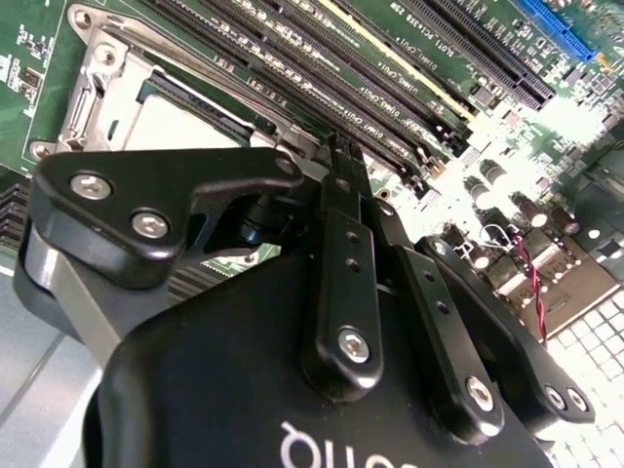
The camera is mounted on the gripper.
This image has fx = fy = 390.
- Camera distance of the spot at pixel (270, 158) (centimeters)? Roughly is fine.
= 12
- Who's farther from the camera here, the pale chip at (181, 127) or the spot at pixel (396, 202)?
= spot at pixel (396, 202)
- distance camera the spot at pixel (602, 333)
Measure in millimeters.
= 146
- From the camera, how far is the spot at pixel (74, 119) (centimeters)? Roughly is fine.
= 14
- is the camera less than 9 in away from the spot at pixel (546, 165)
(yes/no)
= yes
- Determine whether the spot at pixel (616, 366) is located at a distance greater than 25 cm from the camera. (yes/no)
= no
